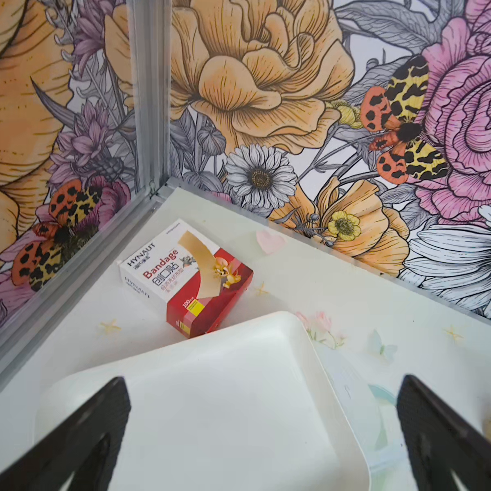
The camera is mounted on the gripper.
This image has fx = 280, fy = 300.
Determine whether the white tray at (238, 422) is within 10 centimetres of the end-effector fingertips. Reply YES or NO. NO
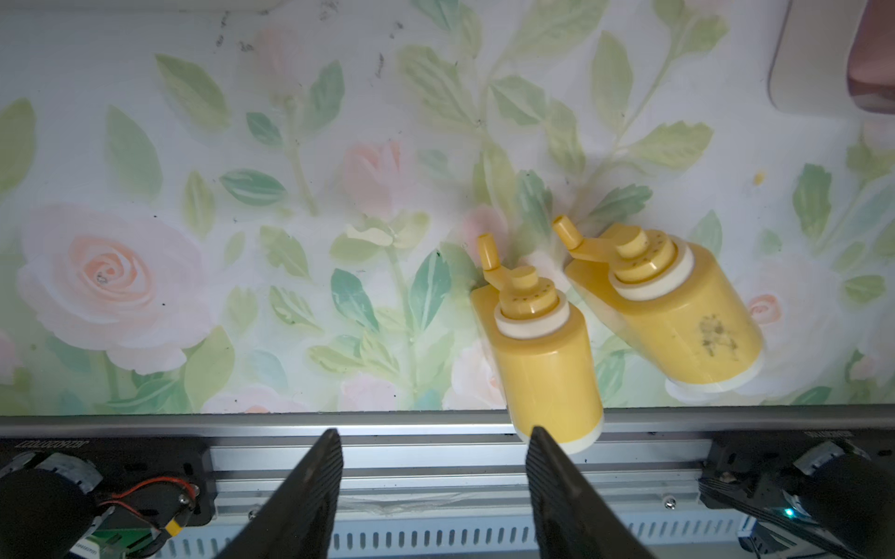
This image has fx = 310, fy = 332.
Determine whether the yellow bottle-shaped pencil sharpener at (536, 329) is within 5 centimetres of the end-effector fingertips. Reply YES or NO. NO
